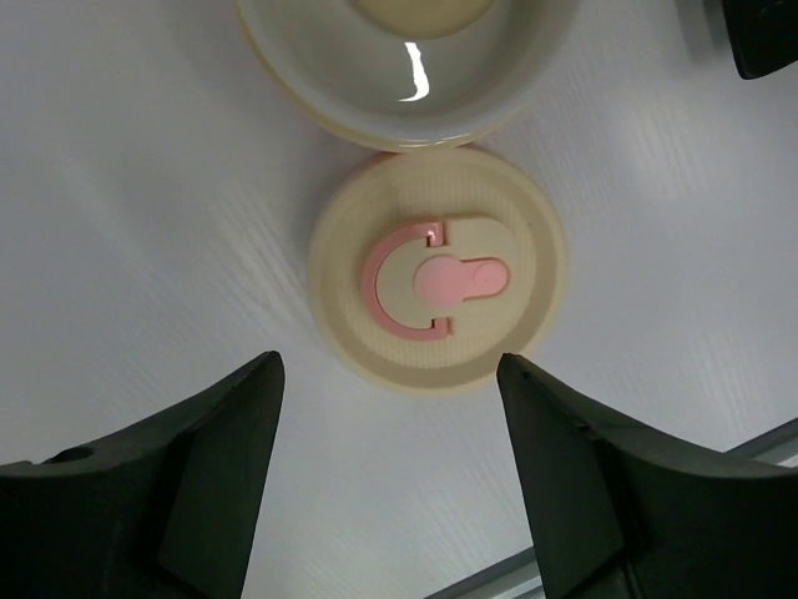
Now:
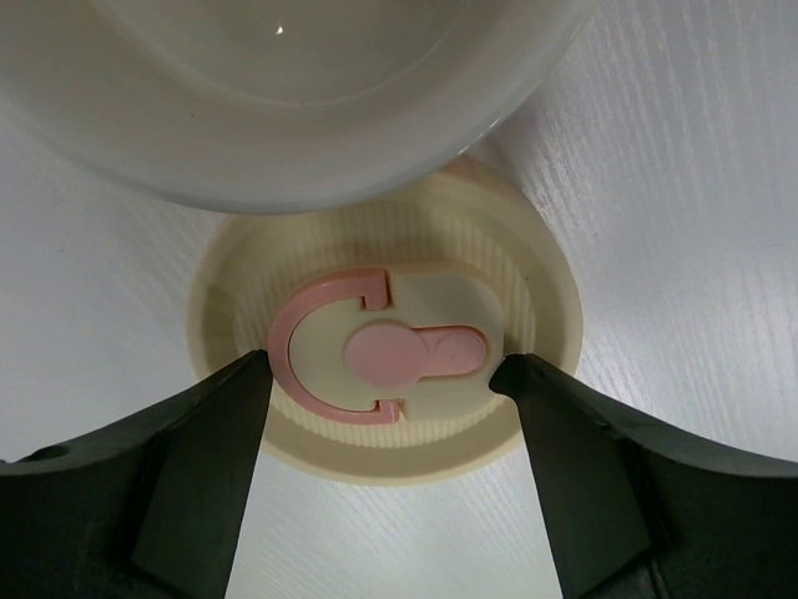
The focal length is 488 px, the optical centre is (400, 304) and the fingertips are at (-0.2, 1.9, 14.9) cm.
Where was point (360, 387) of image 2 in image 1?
[422, 307]
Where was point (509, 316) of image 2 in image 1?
[518, 254]
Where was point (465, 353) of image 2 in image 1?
[494, 278]
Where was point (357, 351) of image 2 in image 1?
[422, 278]
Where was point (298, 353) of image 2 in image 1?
[382, 282]
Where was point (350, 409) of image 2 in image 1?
[414, 327]
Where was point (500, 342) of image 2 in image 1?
[515, 270]
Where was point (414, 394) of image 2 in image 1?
[459, 313]
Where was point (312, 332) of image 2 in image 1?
[393, 264]
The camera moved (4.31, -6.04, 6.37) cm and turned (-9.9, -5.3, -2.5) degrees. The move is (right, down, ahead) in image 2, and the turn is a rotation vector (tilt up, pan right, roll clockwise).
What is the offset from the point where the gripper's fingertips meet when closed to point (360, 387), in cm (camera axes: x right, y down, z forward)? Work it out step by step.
Same point in image 1: (422, 307)
Lens distortion: small
With the camera's turn undone = (422, 307) rotated by (9.9, 5.3, 2.5) degrees = (470, 224)
Disparity in y = 224 - 387 = -163 px
Pixels from centre = 224 - 304 = -80 px
Depth = (focal length * move down - pixels from centre * move ahead) / disparity = (488 * (-6.04) - (-80) * 6.37) / (-163) = (-2947.52 - (-509.6)) / (-163) = -2437.92 / (-163) = 15.0 cm
Right of the camera = (x - centre x) * depth / focal length = (360 - 400) * 15.0 / 488 = -1.2 cm
Down from the camera = (y - centre y) * depth / focal length = (387 - 304) * 15.0 / 488 = 2.6 cm
Offset = (right, down, depth) - fingertips = (-1.2, 2.6, 15.0) - (-0.2, 1.9, 14.9) = (-1.0, 0.7, 0.1) cm
Between the fingers? yes
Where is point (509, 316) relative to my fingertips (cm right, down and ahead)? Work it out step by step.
Same point in image 1: (518, 254)
Lens distortion: small
With the camera's turn undone = (518, 254) rotated by (9.9, 5.3, 2.5) degrees = (576, 170)
Disparity in y = 170 - 316 = -146 px
Pixels from centre = 170 - 304 = -134 px
Depth = (focal length * move down - pixels from centre * move ahead) / disparity = (488 * (-6.04) - (-134) * 6.37) / (-146) = (-2947.52 - (-853.58)) / (-146) = -2093.94 / (-146) = 14.3 cm
Right of the camera = (x - centre x) * depth / focal length = (509 - 400) * 14.3 / 488 = 3.2 cm
Down from the camera = (y - centre y) * depth / focal length = (316 - 304) * 14.3 / 488 = 0.4 cm
Offset = (right, down, depth) - fingertips = (3.2, 0.4, 14.3) - (-0.2, 1.9, 14.9) = (3.4, -1.5, -0.6) cm
Between the fingers? maybe
